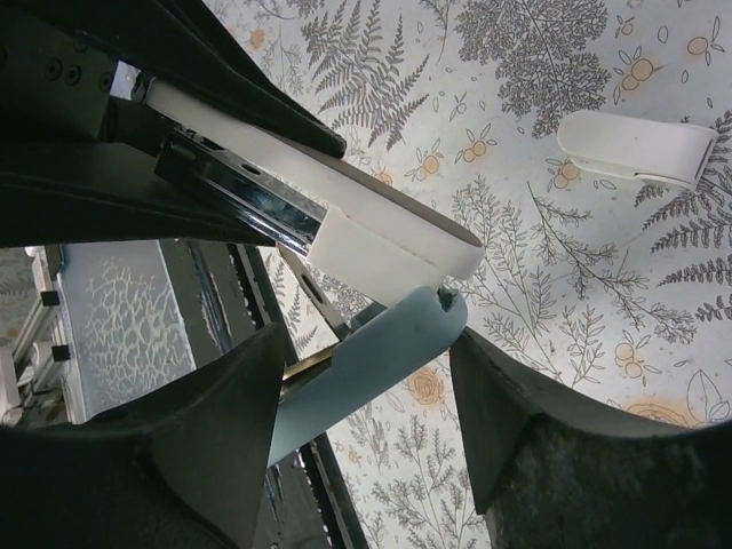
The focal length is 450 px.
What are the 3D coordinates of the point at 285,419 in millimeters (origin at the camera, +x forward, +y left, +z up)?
(138, 26, -43)

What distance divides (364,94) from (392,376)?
28.3 centimetres

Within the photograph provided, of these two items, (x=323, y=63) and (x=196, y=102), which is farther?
(x=323, y=63)

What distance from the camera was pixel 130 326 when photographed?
2.033ft

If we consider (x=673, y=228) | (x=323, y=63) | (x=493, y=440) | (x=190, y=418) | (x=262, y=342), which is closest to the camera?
(x=190, y=418)

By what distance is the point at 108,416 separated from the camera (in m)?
0.075

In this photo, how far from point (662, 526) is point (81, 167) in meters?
0.138

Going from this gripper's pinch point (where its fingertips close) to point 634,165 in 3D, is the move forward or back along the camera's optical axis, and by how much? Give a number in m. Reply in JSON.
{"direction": "forward", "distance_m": 0.058}

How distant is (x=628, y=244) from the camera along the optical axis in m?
0.240

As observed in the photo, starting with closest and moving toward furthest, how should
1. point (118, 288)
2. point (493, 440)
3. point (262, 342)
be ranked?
point (493, 440), point (262, 342), point (118, 288)

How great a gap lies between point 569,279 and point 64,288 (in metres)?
0.846

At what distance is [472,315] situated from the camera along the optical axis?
0.298 metres

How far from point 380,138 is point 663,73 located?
18.4 centimetres

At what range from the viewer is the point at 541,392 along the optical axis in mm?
87

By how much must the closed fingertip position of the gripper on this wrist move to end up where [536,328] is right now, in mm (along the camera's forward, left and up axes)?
(122, -102, -11)

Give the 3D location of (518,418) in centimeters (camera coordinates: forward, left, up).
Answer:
(8.2, -2.7, -2.5)

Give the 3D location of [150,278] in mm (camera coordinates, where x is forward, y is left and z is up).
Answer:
(579, 285, 1)

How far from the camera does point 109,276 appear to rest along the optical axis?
66.2 cm

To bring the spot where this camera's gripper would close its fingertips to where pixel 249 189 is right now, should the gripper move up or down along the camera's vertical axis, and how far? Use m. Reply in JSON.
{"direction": "up", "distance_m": 0.044}

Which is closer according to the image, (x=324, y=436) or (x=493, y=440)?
(x=493, y=440)

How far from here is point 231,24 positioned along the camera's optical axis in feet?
1.512

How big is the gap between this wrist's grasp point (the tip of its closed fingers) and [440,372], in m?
0.179

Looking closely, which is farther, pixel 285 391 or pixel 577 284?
pixel 577 284

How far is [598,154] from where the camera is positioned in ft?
0.702

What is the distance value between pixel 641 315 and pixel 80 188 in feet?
0.832

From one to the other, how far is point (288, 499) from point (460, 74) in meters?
0.388

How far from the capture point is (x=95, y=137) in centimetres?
15.1
